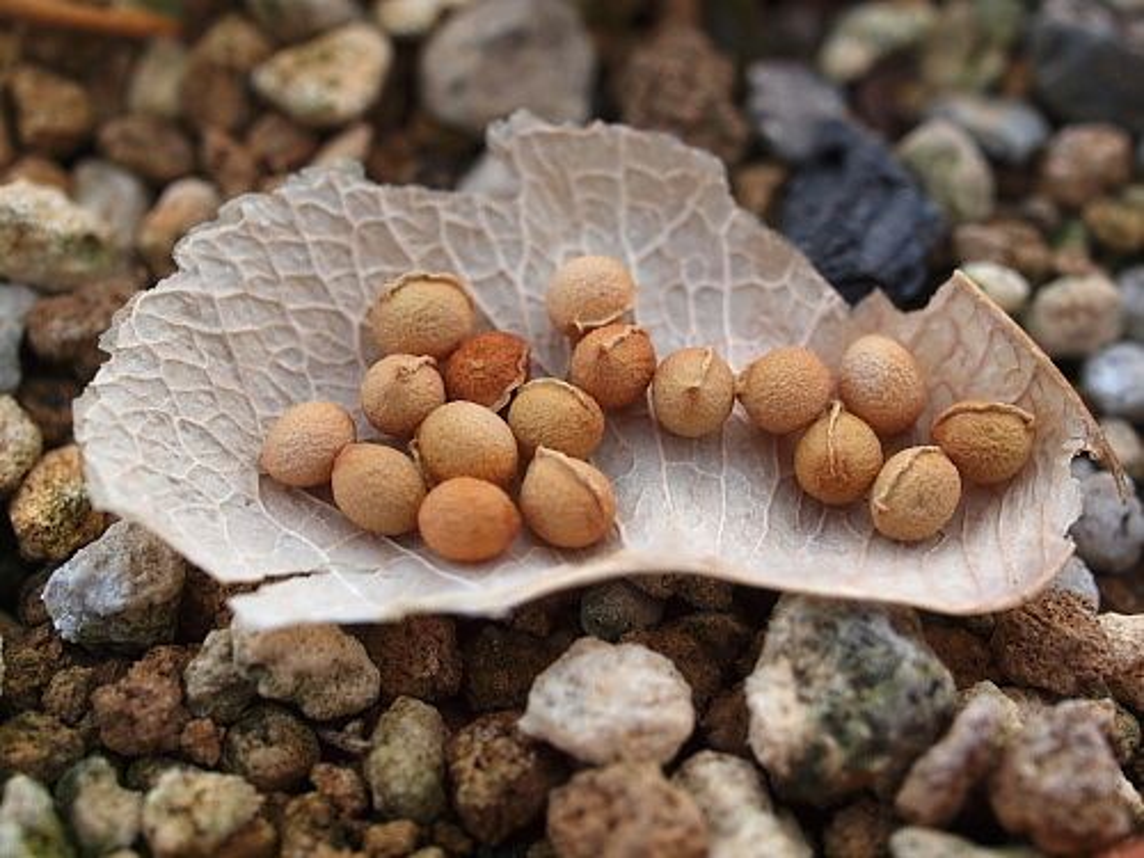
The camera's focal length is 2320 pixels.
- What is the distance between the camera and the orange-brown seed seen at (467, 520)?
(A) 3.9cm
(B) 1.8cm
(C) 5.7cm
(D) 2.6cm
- C
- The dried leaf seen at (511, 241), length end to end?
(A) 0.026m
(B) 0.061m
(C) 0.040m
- A
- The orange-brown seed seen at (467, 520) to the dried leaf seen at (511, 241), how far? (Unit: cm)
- 1.1cm
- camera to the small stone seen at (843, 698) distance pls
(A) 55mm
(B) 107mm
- A
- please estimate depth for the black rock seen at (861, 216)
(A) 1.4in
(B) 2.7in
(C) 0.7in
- B
